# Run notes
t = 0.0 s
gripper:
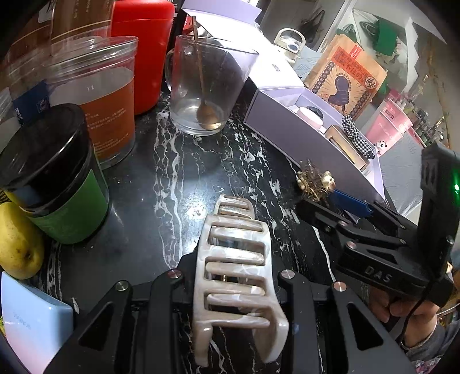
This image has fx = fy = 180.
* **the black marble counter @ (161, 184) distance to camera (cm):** 14.7
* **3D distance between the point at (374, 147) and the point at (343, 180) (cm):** 24.5
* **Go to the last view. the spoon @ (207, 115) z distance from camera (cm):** 17.1
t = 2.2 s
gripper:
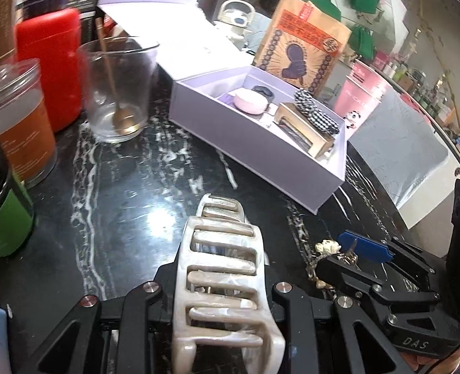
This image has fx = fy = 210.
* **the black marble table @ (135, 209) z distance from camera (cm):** 16.6
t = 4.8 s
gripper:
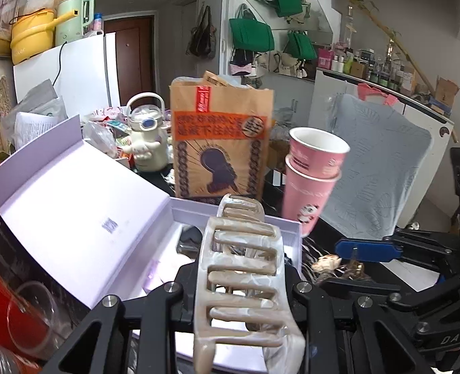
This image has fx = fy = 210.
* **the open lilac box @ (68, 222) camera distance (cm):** 21.6
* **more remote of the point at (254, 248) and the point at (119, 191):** point at (119, 191)
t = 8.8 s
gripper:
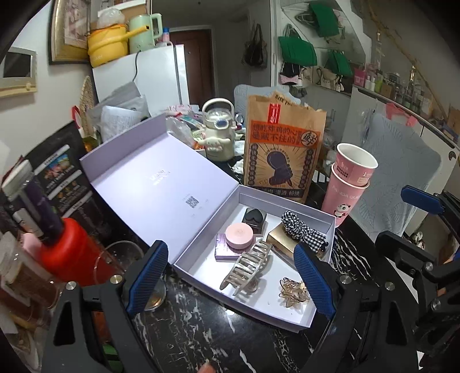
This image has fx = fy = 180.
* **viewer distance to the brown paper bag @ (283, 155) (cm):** 33.2
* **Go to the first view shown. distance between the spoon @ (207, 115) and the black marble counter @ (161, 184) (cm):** 8.6
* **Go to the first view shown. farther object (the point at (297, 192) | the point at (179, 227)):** point at (297, 192)
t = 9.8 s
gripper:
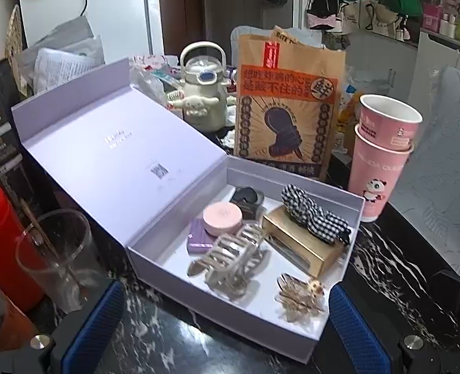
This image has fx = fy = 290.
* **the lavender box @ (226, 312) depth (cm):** 25.8
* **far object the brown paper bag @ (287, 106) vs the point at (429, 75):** point at (429, 75)
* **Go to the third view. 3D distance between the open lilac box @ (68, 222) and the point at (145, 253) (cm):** 12.4
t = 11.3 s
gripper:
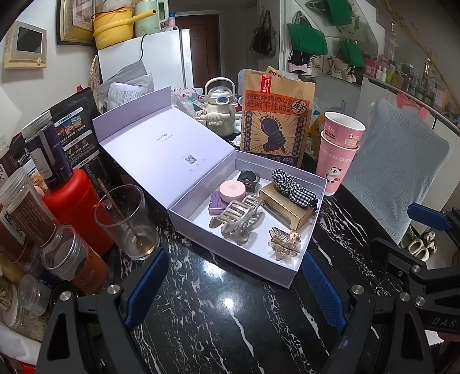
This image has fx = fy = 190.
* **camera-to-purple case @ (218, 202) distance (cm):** 35.8
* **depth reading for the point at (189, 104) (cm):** 51.9
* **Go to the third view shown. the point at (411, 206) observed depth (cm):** 110.0
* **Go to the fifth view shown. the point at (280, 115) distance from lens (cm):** 40.3
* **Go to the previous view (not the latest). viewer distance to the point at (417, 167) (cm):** 77.6
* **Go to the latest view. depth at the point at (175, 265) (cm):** 28.0
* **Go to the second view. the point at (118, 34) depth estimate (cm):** 21.4
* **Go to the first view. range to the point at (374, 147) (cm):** 29.6
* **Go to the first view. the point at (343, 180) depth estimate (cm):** 18.6
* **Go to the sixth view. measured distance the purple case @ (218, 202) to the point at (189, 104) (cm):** 33.7
